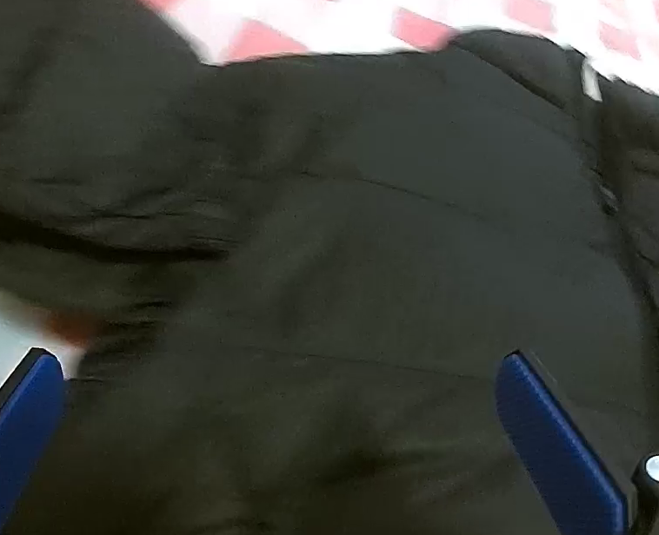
[INFO] range to point (x=256, y=465): 17.2 centimeters
[INFO] point (x=590, y=372) distance from lens: 21.0 centimeters
[INFO] point (x=590, y=372) distance from point (x=518, y=137): 14.6 centimeters
[INFO] point (x=294, y=74) observed depth: 30.0 centimeters
[INFO] point (x=588, y=85) camera range: 36.2 centimeters
[INFO] point (x=525, y=430) depth value: 10.4 centimeters
